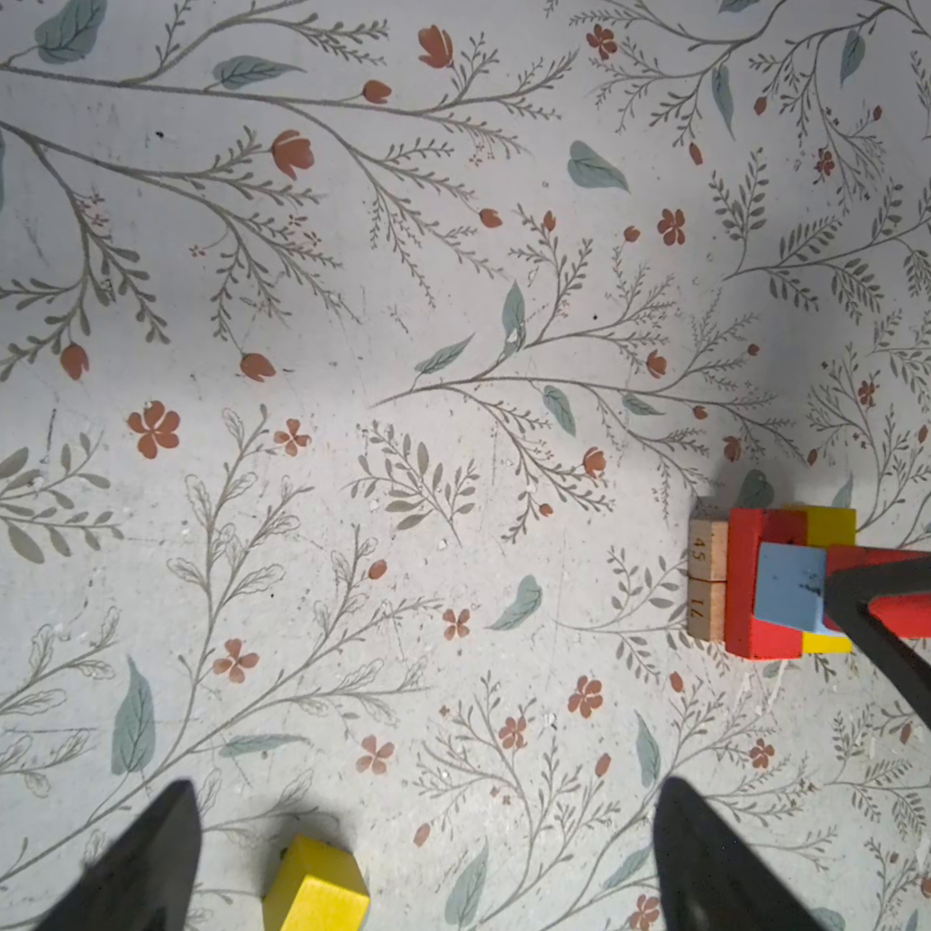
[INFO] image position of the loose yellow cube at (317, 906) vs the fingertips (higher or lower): Lower.
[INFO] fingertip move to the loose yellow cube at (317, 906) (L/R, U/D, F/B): 33mm left / 118mm down / 55mm forward.
